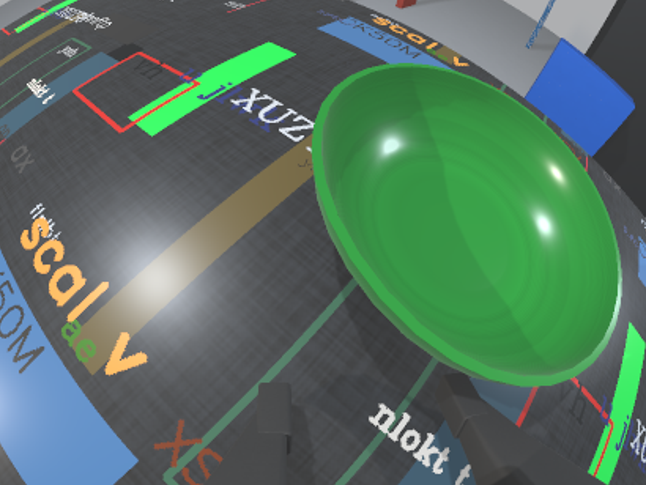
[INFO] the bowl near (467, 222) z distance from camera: 14.5 cm
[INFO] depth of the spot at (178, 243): 12.0 cm
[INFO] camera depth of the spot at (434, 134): 15.8 cm
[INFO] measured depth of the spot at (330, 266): 12.7 cm
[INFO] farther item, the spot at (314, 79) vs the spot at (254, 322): the spot at (314, 79)
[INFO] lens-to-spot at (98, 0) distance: 23.3 cm
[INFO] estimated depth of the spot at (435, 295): 12.4 cm
